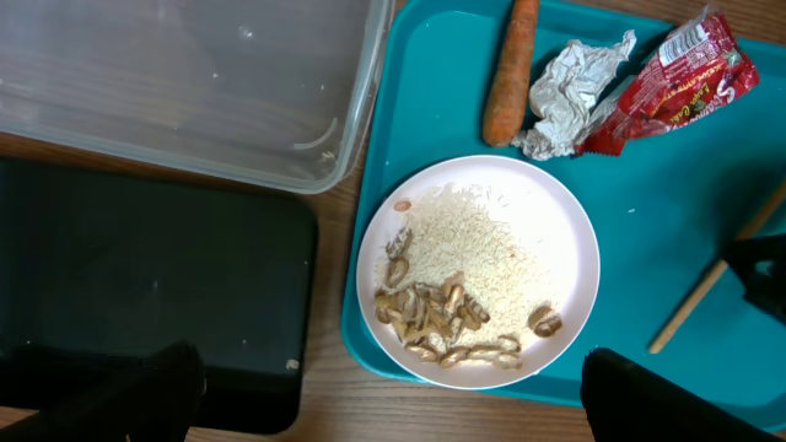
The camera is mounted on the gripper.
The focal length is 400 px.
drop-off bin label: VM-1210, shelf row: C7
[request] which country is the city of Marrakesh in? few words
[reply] It's in Morocco
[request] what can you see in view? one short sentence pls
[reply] A white plate of rice and brown curled pieces, a carrot, crumpled foil, a red wrapper and a wooden stick on or over a teal tray, plus a clear plastic container and a black tray or lid.
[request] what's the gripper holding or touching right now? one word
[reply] Nothing
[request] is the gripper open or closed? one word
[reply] Open
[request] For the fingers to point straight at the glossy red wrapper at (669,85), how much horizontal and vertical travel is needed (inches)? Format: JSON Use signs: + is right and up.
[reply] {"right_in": 7.6, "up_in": 1.5}
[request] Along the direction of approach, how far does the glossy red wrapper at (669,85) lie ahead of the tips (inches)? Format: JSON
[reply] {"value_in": 8.6}
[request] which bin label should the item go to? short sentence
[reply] It should go to the bin labelled VM-1210.
